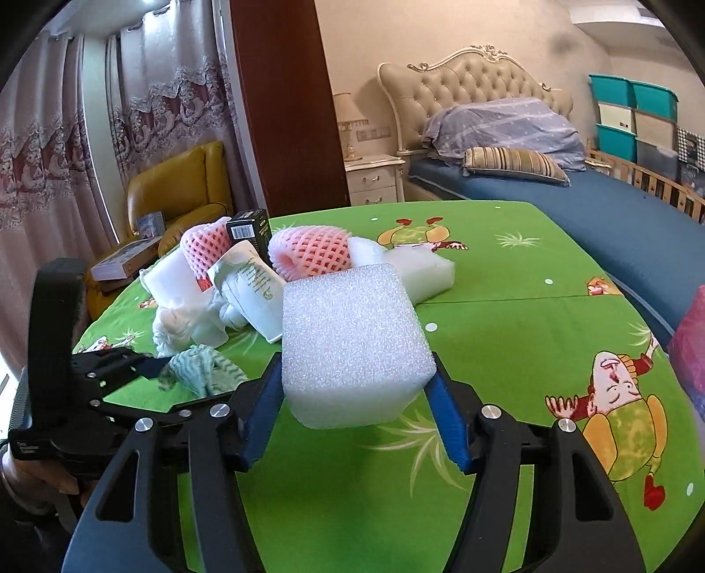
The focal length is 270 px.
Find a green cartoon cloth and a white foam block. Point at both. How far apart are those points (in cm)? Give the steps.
Green cartoon cloth: pixel (532, 325), depth ~ 19.2 cm
White foam block: pixel (356, 361), depth ~ 9.9 cm
Difference across the image ~ 14.9 cm
Depth difference = 19.2 - 9.9 = 9.3 cm
Total distance = sqrt(difference across the image**2 + depth difference**2) = sqrt(14.9**2 + 9.3**2) = 17.6 cm
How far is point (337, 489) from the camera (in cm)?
12.1
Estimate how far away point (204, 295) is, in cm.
24.5
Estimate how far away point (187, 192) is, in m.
1.36
